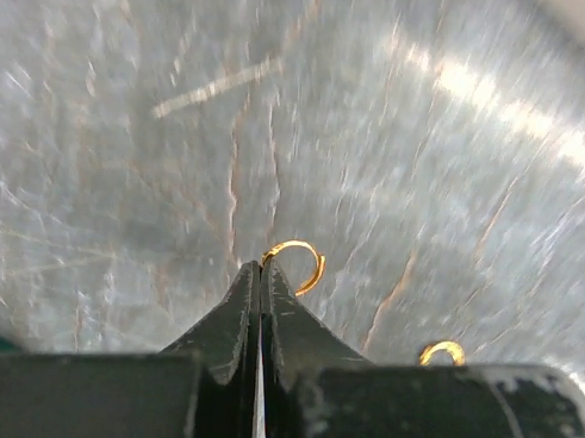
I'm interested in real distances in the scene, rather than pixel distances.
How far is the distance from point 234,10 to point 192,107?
0.050 m

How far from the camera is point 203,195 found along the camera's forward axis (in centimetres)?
23.5

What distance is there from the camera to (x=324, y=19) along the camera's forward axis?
0.728 ft

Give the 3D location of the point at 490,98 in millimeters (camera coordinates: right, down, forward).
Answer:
(96, -59, 231)

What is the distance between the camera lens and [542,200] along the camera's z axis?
241 mm

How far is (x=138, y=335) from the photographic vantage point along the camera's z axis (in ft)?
0.813

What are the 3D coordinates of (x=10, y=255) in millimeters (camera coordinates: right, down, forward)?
(-149, 19, 238)

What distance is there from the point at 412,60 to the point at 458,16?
2.9cm

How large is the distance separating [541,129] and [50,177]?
9.70 inches

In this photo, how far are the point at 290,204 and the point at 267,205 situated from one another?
0.45 inches

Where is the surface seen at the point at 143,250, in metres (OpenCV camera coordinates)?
(-0.077, 0.016, 0.239)

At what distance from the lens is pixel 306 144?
0.762ft

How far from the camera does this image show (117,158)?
23.1 cm

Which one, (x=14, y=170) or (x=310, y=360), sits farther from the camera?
(x=14, y=170)

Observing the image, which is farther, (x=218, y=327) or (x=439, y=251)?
(x=439, y=251)

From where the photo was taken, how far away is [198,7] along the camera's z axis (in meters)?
0.219

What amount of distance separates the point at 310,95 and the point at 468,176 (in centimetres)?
8.9

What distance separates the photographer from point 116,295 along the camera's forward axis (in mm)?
244

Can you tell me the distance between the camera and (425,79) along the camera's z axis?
0.748ft

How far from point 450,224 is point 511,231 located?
0.031 metres

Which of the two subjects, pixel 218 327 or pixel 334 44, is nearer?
pixel 218 327
